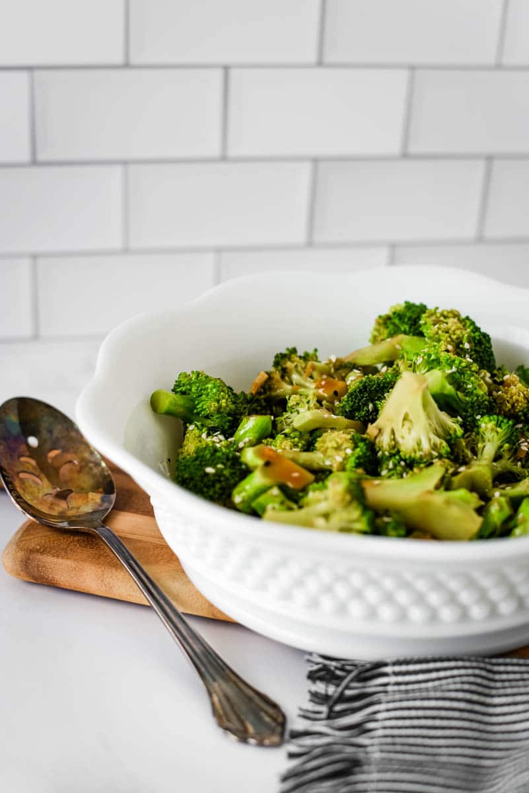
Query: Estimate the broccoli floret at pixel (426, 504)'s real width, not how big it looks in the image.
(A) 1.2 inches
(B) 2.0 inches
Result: A
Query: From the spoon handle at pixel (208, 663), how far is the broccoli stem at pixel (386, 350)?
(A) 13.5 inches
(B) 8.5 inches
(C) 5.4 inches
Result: B
